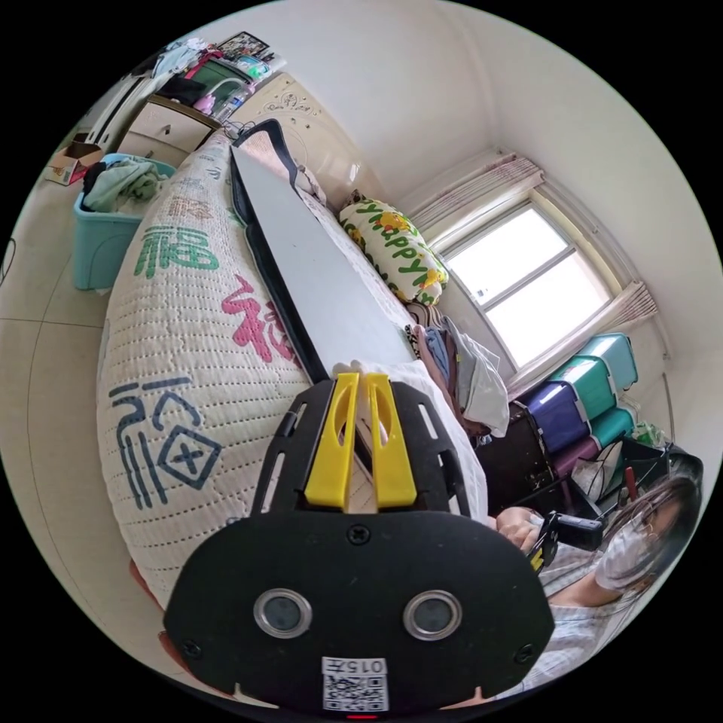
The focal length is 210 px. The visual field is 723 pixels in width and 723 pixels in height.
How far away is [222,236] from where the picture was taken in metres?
0.224

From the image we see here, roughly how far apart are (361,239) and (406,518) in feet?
6.139

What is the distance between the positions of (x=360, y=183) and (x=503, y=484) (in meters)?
2.909

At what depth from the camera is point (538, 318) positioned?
1.709 meters

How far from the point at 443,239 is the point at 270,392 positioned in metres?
2.464

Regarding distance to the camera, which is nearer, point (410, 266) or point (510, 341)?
point (410, 266)

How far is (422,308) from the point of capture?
169.7 centimetres

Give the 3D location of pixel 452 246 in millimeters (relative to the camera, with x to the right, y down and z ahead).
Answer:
(1012, -1434, 2093)

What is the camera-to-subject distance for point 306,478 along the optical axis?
0.066m

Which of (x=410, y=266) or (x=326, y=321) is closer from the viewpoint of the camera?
(x=326, y=321)

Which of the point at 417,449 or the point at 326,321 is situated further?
the point at 326,321

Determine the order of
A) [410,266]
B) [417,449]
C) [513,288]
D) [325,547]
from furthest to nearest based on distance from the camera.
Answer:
[513,288]
[410,266]
[417,449]
[325,547]

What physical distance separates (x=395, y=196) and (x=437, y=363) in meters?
2.430

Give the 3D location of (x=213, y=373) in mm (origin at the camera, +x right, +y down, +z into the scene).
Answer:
(-110, 2, 130)

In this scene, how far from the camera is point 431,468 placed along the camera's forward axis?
0.068 m

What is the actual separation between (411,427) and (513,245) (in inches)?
110.03

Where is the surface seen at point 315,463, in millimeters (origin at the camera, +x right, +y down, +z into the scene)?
(-18, 34, 71)

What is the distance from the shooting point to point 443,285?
1.831 m

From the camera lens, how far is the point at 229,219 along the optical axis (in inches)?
10.00

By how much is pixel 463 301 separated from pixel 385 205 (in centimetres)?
115.8

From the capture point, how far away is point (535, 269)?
5.543 ft

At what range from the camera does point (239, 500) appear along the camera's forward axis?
0.320 ft

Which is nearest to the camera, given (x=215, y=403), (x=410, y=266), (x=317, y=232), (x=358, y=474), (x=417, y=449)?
(x=417, y=449)
